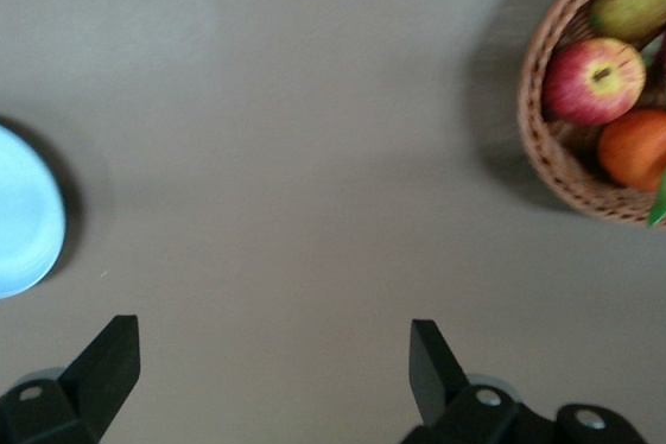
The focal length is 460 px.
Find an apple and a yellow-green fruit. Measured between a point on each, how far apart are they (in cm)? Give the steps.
Apple: at (594, 80), depth ≈ 36.1 cm
Yellow-green fruit: at (630, 8), depth ≈ 35.4 cm
Offset across the image ≈ 5.9 cm
Depth offset = 36.1 - 35.4 = 0.7 cm
Total distance = √(offset across the image² + depth offset²) = √(5.9² + 0.7²) = 5.9 cm
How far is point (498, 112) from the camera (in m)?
0.44
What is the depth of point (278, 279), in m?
0.50
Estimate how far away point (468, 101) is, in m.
0.44
